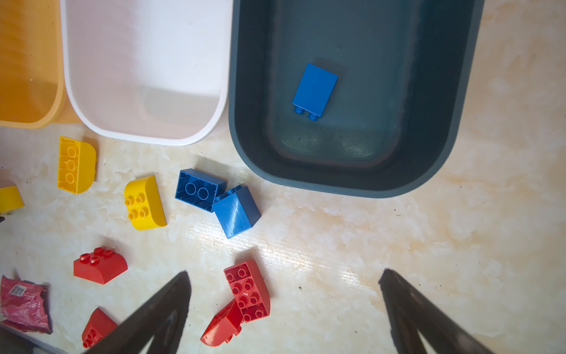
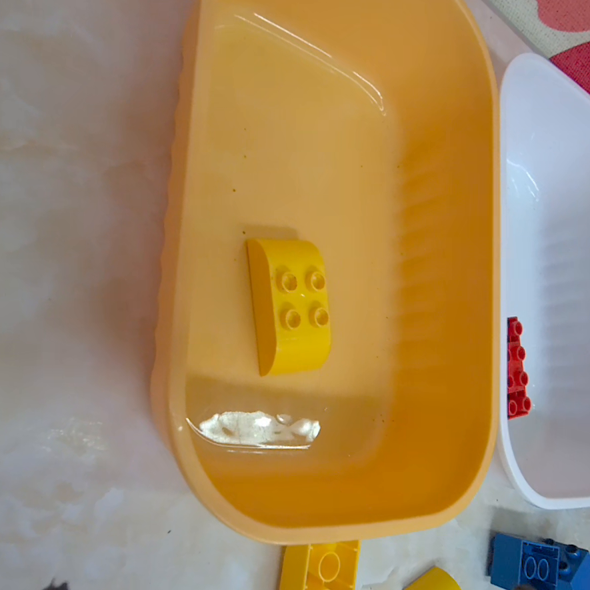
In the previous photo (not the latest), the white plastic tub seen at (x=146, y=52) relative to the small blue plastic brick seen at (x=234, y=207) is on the left.
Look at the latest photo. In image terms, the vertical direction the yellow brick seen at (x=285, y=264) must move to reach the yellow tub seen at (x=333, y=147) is up.
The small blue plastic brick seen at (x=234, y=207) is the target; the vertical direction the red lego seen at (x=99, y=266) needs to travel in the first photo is up.
